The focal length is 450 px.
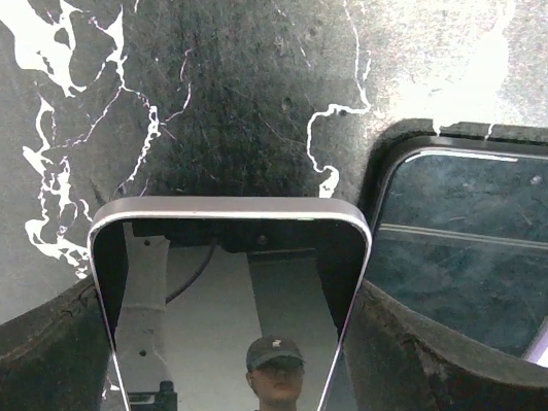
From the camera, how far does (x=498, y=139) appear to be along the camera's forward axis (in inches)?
5.43

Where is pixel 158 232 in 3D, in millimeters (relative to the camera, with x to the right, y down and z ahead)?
(-29, 7, 108)

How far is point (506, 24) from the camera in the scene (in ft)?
0.40

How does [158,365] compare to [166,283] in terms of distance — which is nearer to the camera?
[166,283]

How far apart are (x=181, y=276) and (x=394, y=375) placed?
58mm

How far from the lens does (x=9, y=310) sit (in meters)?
0.17

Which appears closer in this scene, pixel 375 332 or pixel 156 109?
pixel 375 332

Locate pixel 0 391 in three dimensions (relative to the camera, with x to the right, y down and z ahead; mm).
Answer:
(-44, 30, 66)

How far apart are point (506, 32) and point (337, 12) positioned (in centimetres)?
4.5

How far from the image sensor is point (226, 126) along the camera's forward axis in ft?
0.44

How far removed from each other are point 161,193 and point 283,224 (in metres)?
0.06

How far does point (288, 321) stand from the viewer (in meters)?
0.13

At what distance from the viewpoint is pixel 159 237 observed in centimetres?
11.0

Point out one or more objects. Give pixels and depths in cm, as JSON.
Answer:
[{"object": "lavender-edged phone", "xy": [230, 315], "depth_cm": 12.9}]

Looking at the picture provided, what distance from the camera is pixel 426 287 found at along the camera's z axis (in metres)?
0.16

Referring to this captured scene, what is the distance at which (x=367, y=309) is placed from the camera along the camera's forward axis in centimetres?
11.7

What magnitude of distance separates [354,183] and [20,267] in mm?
127
